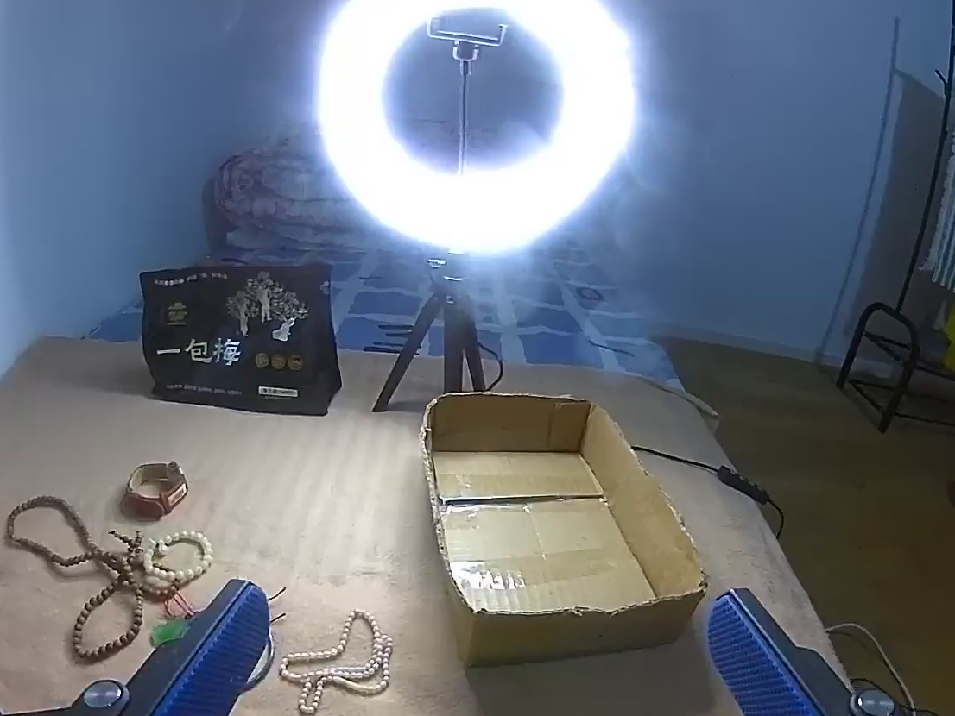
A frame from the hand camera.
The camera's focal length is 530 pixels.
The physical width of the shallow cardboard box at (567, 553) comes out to 19.0 centimeters.
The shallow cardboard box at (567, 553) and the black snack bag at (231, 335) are 42.7 centimeters apart.
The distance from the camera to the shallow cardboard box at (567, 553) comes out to 42.8 centimeters.
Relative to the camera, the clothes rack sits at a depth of 141.9 centimeters.
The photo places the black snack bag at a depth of 54.5 centimeters.
